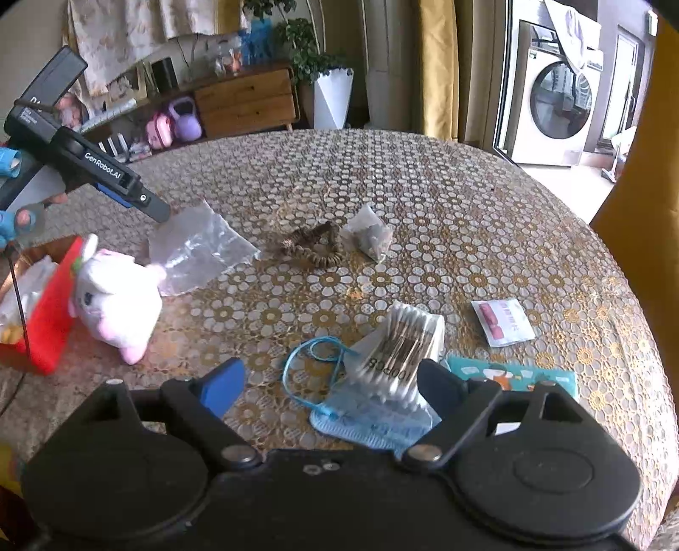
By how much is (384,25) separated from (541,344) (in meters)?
1.574

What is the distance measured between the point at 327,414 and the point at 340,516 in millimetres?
183

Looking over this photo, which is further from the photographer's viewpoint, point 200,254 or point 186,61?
point 186,61

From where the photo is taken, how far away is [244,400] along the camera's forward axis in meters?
0.234

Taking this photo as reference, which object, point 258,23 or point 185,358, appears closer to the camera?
point 185,358

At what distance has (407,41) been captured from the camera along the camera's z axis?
3.755 feet

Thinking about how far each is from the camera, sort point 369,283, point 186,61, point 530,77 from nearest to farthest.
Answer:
point 369,283, point 530,77, point 186,61

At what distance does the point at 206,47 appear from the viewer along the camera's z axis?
1.343m

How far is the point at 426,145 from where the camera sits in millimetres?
495

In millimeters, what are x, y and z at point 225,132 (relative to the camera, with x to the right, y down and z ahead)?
(-586, -851, 1496)

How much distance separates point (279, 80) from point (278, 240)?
4.646 ft

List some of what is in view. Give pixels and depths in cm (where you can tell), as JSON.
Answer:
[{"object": "red box", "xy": [47, 326]}, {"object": "white-and-pink plush bunny", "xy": [113, 301], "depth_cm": 22.1}]

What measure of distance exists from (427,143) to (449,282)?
0.331 m

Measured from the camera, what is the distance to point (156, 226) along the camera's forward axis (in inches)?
16.16

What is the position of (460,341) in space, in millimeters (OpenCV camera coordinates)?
(107, 44, 250)

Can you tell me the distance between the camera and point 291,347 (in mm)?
264

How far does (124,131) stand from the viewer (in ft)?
4.836

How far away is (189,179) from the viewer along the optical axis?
0.496 m
